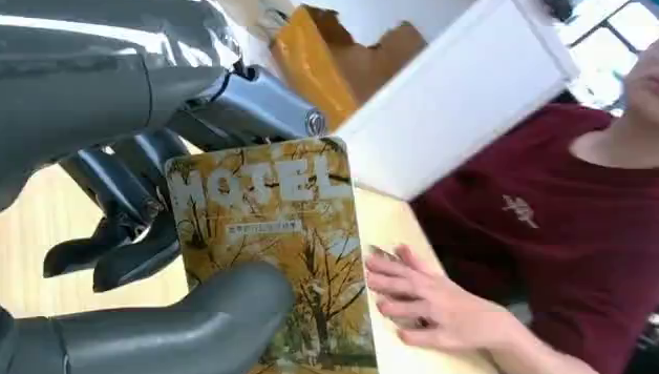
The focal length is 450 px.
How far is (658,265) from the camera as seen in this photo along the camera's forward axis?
561mm

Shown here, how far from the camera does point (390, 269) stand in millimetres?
427

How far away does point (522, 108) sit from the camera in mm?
553

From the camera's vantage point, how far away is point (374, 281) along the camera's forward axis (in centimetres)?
41.9

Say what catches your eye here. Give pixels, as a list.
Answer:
- card (326, 300)
